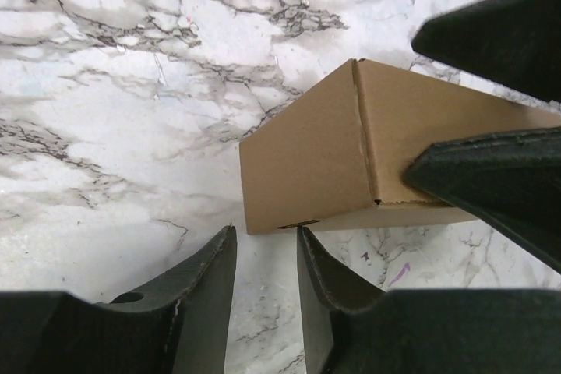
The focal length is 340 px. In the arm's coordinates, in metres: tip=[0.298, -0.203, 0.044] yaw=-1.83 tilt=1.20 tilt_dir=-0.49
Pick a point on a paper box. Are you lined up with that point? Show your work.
Paper box: pixel (323, 148)
Spot straight below the gripper: (237, 241)
Error right in the picture ≈ 0.002 m
Error up in the picture ≈ 0.026 m
Picture right, in the arm's axes = (cos(yaw), sin(yaw)) = (cos(-1.83), sin(-1.83)) = (-0.256, -0.967)
Picture up, in the arm's axes = (-sin(yaw), cos(yaw)) = (0.967, -0.256)
Move = error right × picture right + error up × picture up = 0.002 × (-0.256, -0.967) + 0.026 × (0.967, -0.256) = (0.025, -0.009) m
Goal = tip + move = (0.298, -0.203) + (0.025, -0.009) = (0.323, -0.212) m
Distance to move = √(0.025² + (-0.009)²) = 0.027 m
Lined up (within 0.02 m)? 0.027 ≥ 0.02, so no
